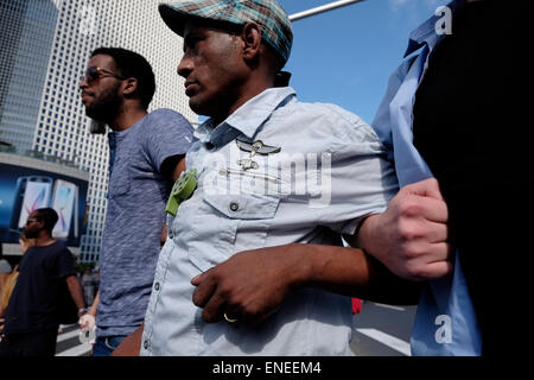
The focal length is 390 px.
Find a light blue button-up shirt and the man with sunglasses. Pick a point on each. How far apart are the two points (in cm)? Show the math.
Light blue button-up shirt: pixel (265, 217), depth ≈ 66.2 cm
Man with sunglasses: pixel (129, 188), depth ≈ 102.9 cm
Offset across the image ≈ 36.4 cm
Depth offset = 102.9 − 66.2 = 36.7 cm
Total distance = √(offset across the image² + depth offset²) = √(36.4² + 36.7²) = 51.7 cm
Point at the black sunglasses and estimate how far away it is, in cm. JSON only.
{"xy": [99, 74], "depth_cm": 124.4}
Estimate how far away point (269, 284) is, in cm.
57.9
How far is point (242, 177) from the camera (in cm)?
68.9
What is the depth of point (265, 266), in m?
0.589
